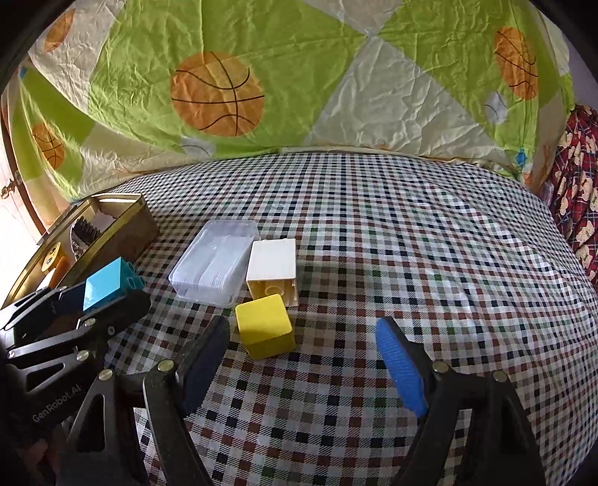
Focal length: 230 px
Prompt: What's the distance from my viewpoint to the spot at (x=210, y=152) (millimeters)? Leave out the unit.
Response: 363

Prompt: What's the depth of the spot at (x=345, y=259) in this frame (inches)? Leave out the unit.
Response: 7.4

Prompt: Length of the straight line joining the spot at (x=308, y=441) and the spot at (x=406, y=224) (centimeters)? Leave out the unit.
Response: 21.0

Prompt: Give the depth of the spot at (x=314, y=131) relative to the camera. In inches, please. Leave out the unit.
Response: 12.7

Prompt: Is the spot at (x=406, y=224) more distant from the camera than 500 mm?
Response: no

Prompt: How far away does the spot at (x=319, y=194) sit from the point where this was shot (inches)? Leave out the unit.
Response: 10.5

